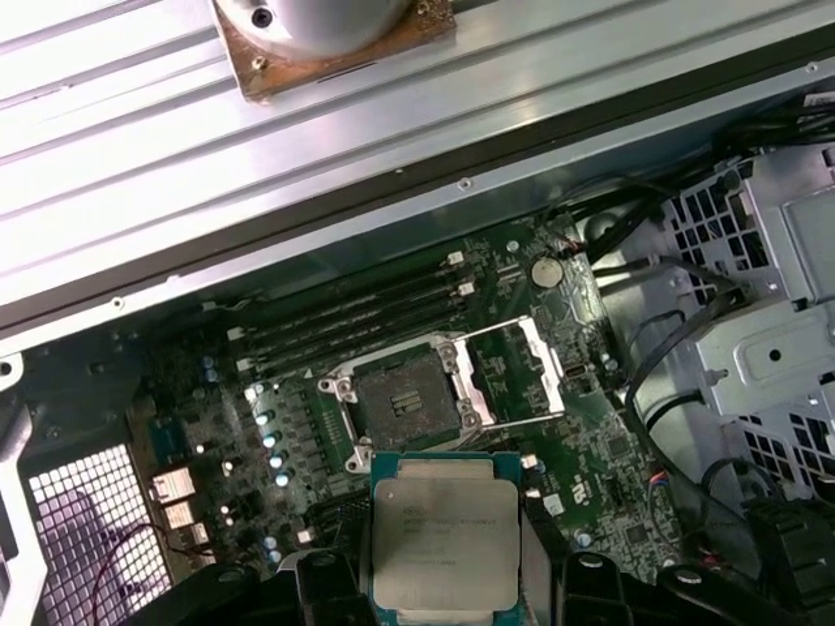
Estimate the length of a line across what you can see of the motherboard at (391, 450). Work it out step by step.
Real size ≈ 29.4 cm
Opposite edges: (161, 511), (614, 392)
Size in the image = √((614 − 161)² + (511 − 392)²) = 468 px
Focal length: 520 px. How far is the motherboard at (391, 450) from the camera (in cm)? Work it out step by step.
Distance = focal length × real size ÷ size in the image = 520 × 29.4 ÷ 468 = 32.7 cm
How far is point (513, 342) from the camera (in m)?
0.340
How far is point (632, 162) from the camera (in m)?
0.276
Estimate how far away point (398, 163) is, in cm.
36.2
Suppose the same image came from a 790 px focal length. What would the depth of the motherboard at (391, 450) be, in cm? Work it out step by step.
Distance = focal length × real size ÷ size in the image = 790 × 29.4 ÷ 468 = 49.6 cm
